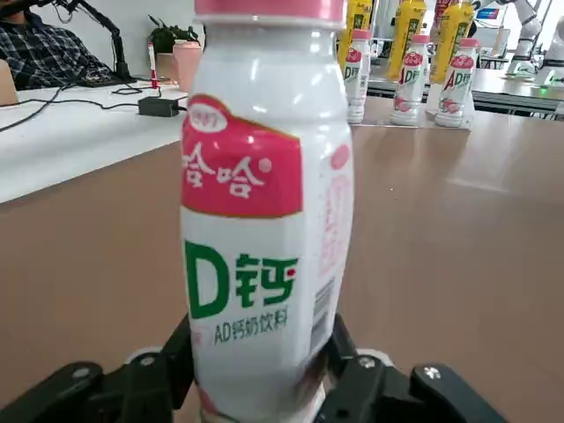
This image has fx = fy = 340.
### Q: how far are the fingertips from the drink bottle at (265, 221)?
0.090 m

